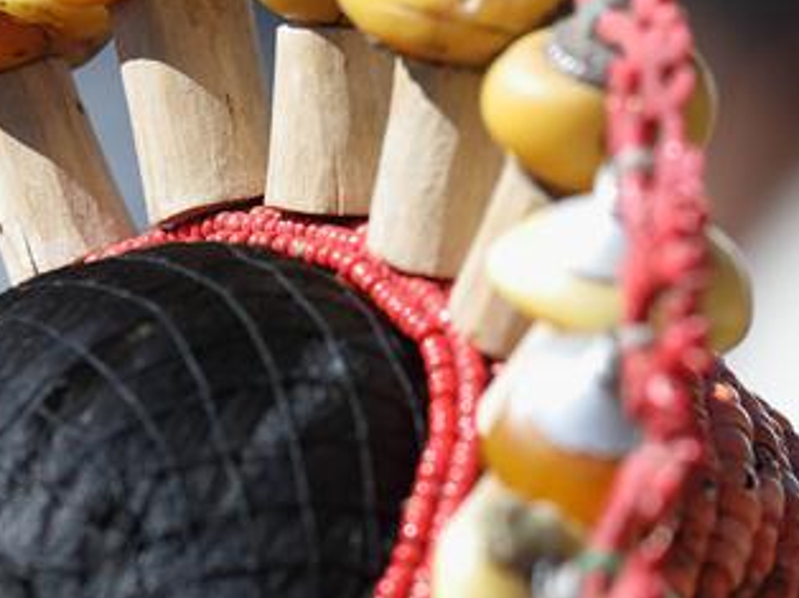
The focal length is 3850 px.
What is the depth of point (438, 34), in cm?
63.0
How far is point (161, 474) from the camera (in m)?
0.613
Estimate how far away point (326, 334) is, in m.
0.635
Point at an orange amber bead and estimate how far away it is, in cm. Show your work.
Location: (563, 113)
Opposite edges: (482, 103), (711, 131)
Size in pixels = sqrt((711 - 482)^2 + (131 - 103)^2) = 231 px
True size ≈ 3.6 cm
Distance from the camera = focal length * true size / size in pixels = 3850 * 3.6 / 231 = 60.0 cm
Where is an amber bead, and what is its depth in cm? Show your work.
Location: (591, 271)
Opposite edges: (489, 253), (749, 296)
Size in pixels = sqrt((749 - 489)^2 + (296 - 253)^2) = 264 px
True size ≈ 4.0 cm
Distance from the camera = focal length * true size / size in pixels = 3850 * 4.0 / 264 = 58.3 cm
